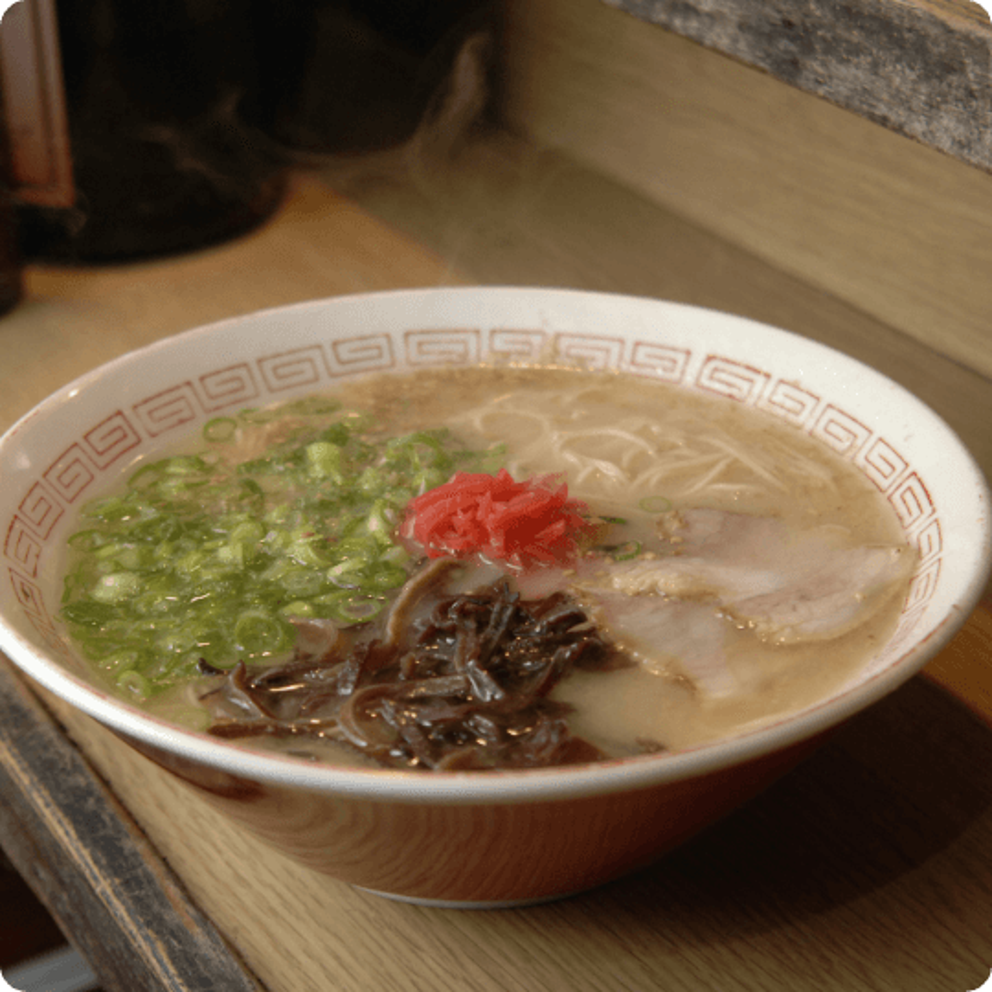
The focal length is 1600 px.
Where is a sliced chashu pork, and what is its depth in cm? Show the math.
Pixel: (766, 572)
Edge pixels: (586, 579), (895, 586)
Size in the image = √((895 - 586)² + (586 - 579)²) = 309 px
Real size ≈ 6.1 cm
Distance from the camera = focal length × real size / size in the image = 1600 × 6.1 / 309 = 31.6 cm
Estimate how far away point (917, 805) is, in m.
0.31
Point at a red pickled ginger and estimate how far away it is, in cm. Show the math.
Pixel: (498, 520)
Edge pixels: (406, 515), (592, 526)
Size in the image = √((592 - 406)² + (526 - 515)²) = 186 px
Real size ≈ 3.8 cm
Distance from the camera = focal length × real size / size in the image = 1600 × 3.8 / 186 = 32.7 cm
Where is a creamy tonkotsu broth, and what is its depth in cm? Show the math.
Pixel: (640, 581)
Edge pixels: (67, 588), (912, 559)
Size in the image = √((912 - 67)² + (588 - 559)²) = 845 px
Real size ≈ 16.9 cm
Distance from the camera = focal length × real size / size in the image = 1600 × 16.9 / 845 = 32.0 cm
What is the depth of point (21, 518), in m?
0.32
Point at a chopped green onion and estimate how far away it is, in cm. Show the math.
Pixel: (248, 544)
Edge pixels: (68, 625), (498, 449)
Size in the image = √((498 - 68)² + (625 - 449)²) = 465 px
Real size ≈ 9.5 cm
Distance from the camera = focal length × real size / size in the image = 1600 × 9.5 / 465 = 32.7 cm
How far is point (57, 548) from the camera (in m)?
0.33
